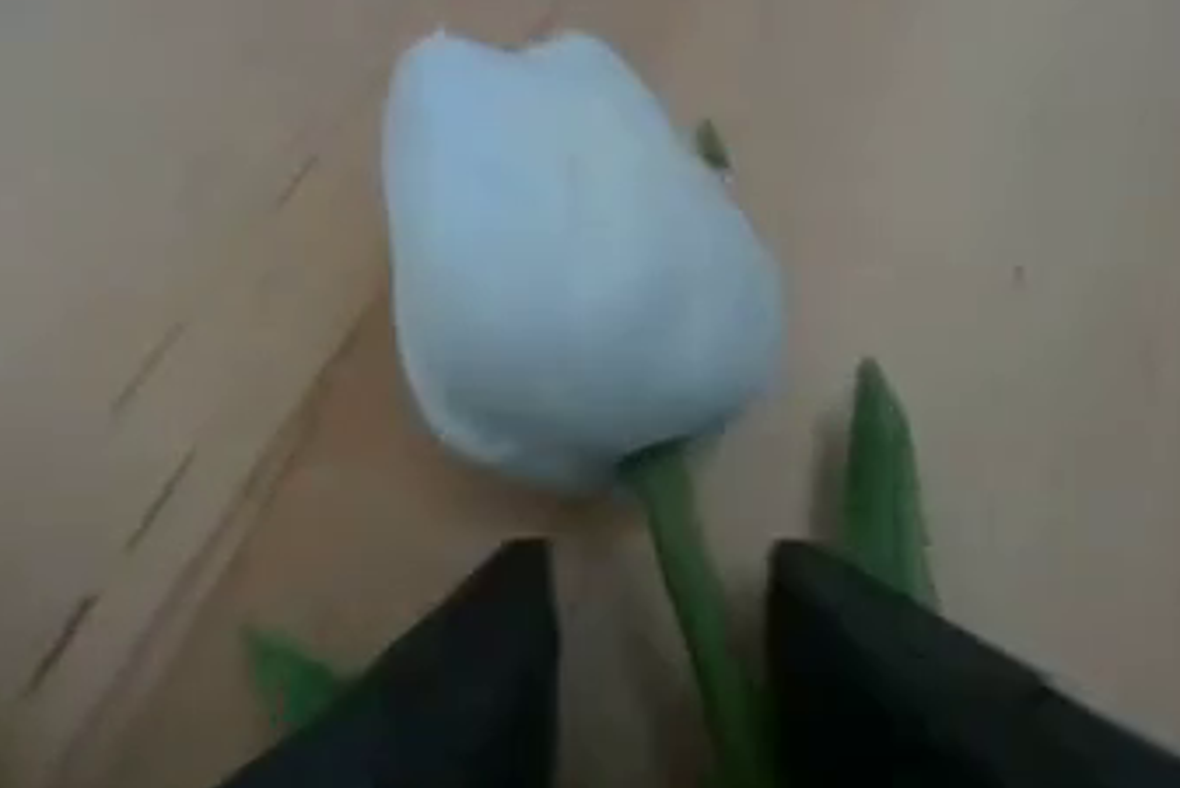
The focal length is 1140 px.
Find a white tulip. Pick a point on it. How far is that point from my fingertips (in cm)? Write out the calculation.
Where the fingertips would meet: pixel (669, 600), depth ≈ 11.0 cm
White tulip: pixel (575, 257), depth ≈ 9.2 cm
Ahead = object depth − fingertip depth = 9.2 − 11.0 = -1.8 cm
Right of the fingertips ≈ -0.9 cm
Down from the fingertips ≈ -3.1 cm
Straight-line distance = √(ahead² + right² + down²) = √((-1.8)² + (-0.9)² + (-3.1)²) = 3.7 cm
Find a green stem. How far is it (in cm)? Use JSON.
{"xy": [698, 604], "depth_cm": 10.3}
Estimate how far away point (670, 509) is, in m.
0.106
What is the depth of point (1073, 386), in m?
0.120
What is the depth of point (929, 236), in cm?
12.5
